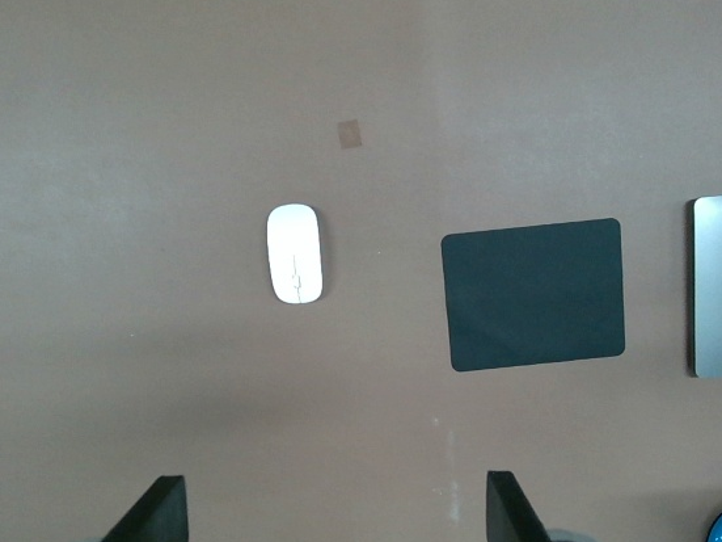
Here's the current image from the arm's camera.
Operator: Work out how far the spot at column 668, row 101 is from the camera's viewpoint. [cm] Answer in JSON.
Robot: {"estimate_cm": 55.7}
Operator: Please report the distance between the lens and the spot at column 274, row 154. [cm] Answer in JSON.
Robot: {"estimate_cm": 57.6}
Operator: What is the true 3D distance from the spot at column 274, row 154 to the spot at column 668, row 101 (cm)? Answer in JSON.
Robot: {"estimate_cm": 44.1}
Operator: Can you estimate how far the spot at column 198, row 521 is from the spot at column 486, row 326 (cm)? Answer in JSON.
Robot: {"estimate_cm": 43.5}
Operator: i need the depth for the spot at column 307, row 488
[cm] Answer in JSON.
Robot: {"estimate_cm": 62.1}
